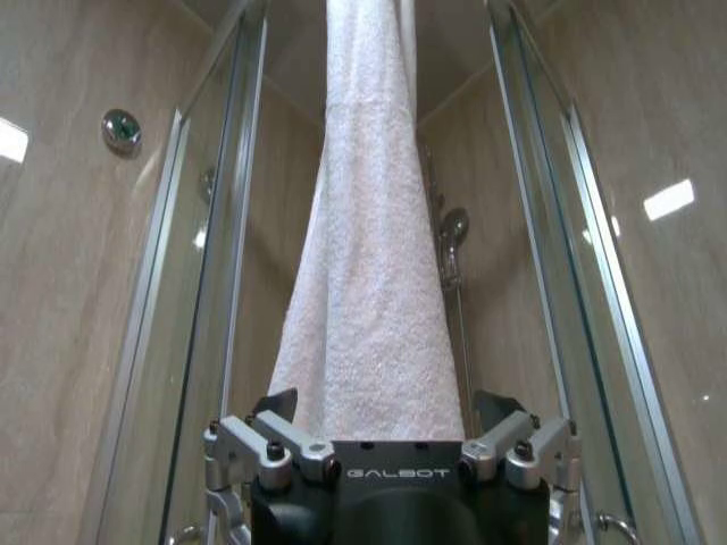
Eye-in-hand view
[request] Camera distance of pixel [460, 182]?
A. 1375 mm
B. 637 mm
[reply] A
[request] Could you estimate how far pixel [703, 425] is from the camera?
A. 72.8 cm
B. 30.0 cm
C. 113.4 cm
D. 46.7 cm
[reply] A
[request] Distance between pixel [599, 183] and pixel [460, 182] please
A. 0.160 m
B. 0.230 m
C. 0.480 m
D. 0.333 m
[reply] C
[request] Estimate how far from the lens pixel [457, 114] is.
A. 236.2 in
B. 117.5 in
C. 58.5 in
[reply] C
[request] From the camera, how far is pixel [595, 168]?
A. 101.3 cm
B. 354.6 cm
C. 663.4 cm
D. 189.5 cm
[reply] A
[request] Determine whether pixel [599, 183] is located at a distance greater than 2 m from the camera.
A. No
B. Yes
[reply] A
